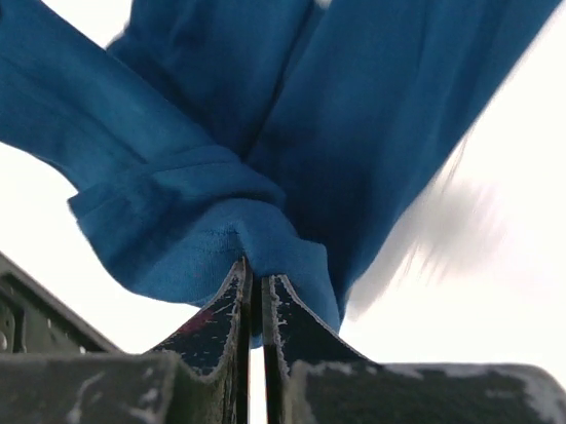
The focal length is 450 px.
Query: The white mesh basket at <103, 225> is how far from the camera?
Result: I can't find the white mesh basket in this picture.
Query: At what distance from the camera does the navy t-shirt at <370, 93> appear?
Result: ~19.1 centimeters
